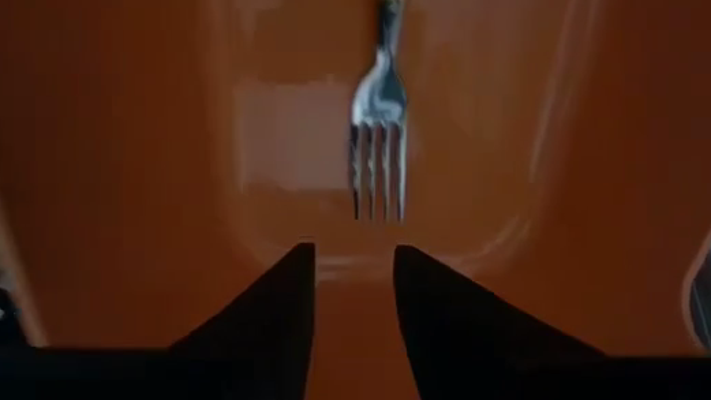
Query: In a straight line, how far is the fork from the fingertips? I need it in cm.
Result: 10.2 centimeters
